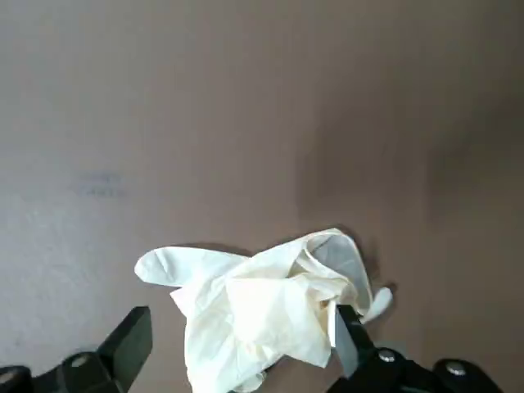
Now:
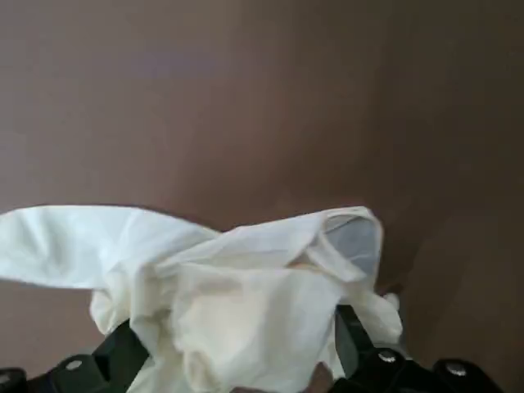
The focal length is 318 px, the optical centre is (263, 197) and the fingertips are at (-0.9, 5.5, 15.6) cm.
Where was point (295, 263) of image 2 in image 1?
[295, 272]
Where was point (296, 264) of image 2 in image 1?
[296, 273]
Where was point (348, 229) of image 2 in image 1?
[331, 244]
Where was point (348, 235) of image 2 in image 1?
[332, 248]
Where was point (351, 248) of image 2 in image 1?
[339, 257]
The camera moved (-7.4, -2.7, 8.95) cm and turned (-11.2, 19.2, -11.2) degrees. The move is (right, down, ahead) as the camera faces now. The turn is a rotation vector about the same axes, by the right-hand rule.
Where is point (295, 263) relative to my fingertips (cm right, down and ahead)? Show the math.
Match in image 1: (295, 272)
Lens distortion: small
With the camera's turn undone = (295, 272) rotated by (11.2, -19.2, 11.2) degrees = (179, 204)
Shift in x = 179 - 295 = -116 px
Pixels from centre = 179 - 263 = -84 px
Depth = (focal length * move right - pixels from centre * move ahead) / shift = (318 * (-7.4) - (-84) * 8.95) / (-116) = (-2353.2 - (-751.8)) / (-116) = -1601.4 / (-116) = 13.8 cm
Right of the camera = (x - centre x) * depth / focal length = (295 - 263) * 13.8 / 318 = 1.4 cm
Down from the camera = (y - centre y) * depth / focal length = (263 - 197) * 13.8 / 318 = 2.9 cm
From the fingertips = (right, down, depth) - fingertips = (1.4, 2.9, 13.8) - (-0.9, 5.5, 15.6) = (2.3, -2.6, -1.8) cm
Between the fingers? no
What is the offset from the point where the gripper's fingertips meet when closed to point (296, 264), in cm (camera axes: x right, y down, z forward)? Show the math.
Match in image 1: (296, 273)
Lens distortion: small
With the camera's turn undone = (296, 273) rotated by (11.2, -19.2, 11.2) degrees = (179, 205)
Shift in x = 179 - 296 = -117 px
Pixels from centre = 179 - 263 = -84 px
Depth = (focal length * move right - pixels from centre * move ahead) / shift = (318 * (-7.4) - (-84) * 8.95) / (-117) = (-2353.2 - (-751.8)) / (-117) = -1601.4 / (-117) = 13.7 cm
Right of the camera = (x - centre x) * depth / focal length = (296 - 263) * 13.7 / 318 = 1.4 cm
Down from the camera = (y - centre y) * depth / focal length = (264 - 197) * 13.7 / 318 = 2.9 cm
From the fingertips = (right, down, depth) - fingertips = (1.4, 2.9, 13.7) - (-0.9, 5.5, 15.6) = (2.3, -2.6, -1.9) cm
Between the fingers? no
